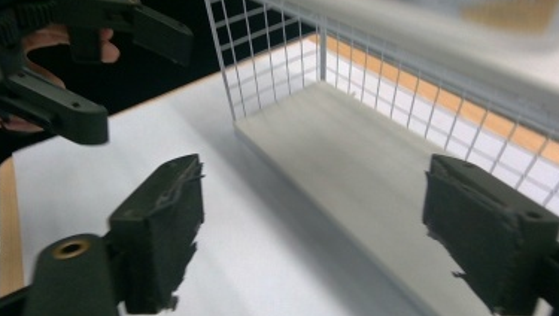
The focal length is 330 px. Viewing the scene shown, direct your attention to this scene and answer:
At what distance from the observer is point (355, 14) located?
0.175 metres

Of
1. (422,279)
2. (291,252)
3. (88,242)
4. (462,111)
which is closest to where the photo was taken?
(88,242)

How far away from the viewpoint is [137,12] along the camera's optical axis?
21.1 centimetres

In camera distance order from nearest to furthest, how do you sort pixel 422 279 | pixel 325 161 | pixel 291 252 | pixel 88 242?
pixel 88 242 < pixel 422 279 < pixel 291 252 < pixel 325 161

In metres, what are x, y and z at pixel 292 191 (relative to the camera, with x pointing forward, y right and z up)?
(0.350, 0.015, -0.036)

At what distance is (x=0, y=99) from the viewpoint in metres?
0.146

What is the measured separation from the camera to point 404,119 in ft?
1.335

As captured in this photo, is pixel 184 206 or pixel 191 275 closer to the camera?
pixel 184 206

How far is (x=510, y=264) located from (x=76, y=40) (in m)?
0.262

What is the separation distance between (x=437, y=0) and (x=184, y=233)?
0.484 feet

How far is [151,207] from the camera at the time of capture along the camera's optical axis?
0.066 m

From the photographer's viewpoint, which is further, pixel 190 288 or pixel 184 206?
pixel 190 288

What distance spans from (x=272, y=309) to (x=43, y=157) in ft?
1.222

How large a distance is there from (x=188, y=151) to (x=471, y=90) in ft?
1.126

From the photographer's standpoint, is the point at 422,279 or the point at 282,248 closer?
the point at 422,279

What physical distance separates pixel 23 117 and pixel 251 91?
0.362 metres

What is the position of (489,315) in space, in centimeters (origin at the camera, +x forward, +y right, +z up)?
(23.2, 15.3, -11.5)

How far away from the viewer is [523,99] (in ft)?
0.393

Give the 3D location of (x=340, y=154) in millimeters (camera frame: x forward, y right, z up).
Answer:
(364, 69, 4)

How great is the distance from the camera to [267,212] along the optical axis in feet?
1.100

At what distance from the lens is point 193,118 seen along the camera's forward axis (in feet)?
1.528

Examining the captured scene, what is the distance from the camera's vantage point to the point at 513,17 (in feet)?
0.410

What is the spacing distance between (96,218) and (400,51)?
343 mm
